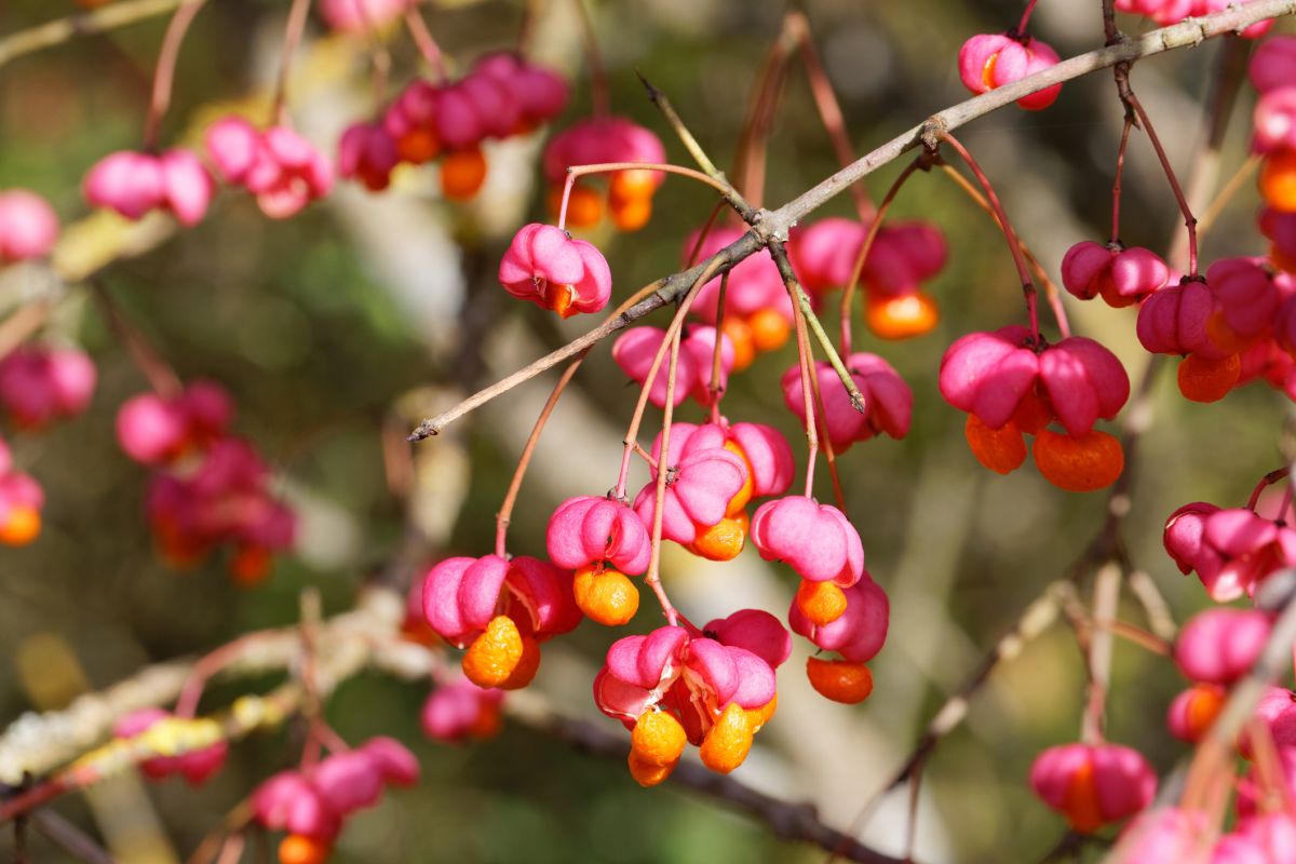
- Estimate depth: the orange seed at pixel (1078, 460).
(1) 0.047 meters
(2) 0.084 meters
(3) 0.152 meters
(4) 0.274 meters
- 3
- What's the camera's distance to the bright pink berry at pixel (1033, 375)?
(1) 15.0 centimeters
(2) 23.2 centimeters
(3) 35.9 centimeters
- 1
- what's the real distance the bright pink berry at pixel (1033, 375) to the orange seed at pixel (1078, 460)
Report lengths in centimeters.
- 0.8 centimeters
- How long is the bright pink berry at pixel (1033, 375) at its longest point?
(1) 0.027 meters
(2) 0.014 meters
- 2
